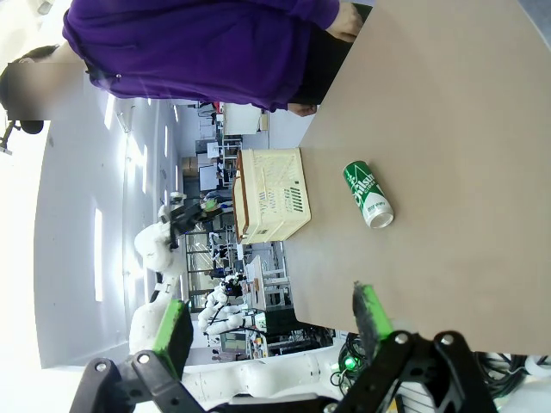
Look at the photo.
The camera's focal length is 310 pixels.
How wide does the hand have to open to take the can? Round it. 5cm or so.
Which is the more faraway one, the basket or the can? The basket sits farther back.
